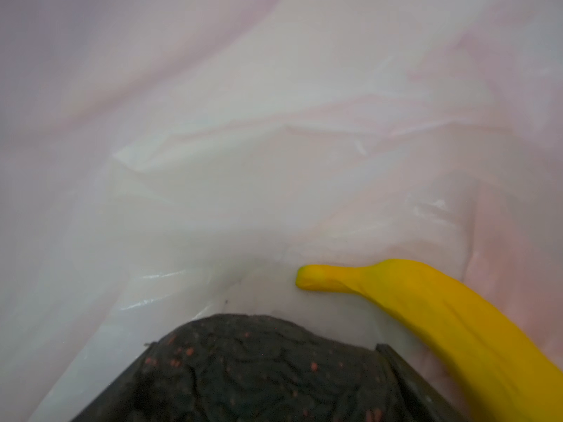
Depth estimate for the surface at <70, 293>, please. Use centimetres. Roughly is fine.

15 cm

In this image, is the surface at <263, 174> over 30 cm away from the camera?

no

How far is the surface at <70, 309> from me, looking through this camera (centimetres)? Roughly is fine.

15 cm

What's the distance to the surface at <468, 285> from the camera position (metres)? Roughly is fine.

0.11 m

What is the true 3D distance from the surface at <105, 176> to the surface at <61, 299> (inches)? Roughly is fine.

3 in

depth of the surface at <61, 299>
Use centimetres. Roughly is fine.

15 cm

